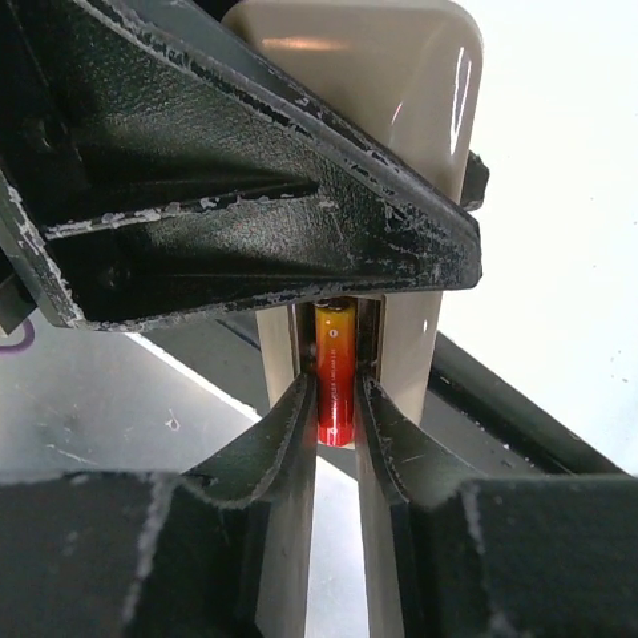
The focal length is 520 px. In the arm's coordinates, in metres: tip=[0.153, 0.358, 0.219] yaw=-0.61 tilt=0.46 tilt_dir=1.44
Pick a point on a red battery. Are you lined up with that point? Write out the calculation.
Red battery: pixel (335, 313)
Going straight down, the gripper lands at: (335, 381)
Gap right in the image ~ 0.002 m
Gap up in the image ~ 0.026 m
Image right, in the arm's axes = (cos(yaw), sin(yaw)) = (cos(-0.61), sin(-0.61)) = (0.820, -0.573)
Image up, in the arm's axes = (-sin(yaw), cos(yaw)) = (0.573, 0.820)
Move = gap right * image right + gap up * image up = 0.002 * (0.820, -0.573) + 0.026 * (0.573, 0.820) = (0.017, 0.020) m
Target = tip + move = (0.153, 0.358) + (0.017, 0.020) = (0.170, 0.378) m
Length of the move = sqrt(0.017**2 + 0.020**2) = 0.026 m
Lined up (within 0.02 m)? 0.026 >= 0.02, so no
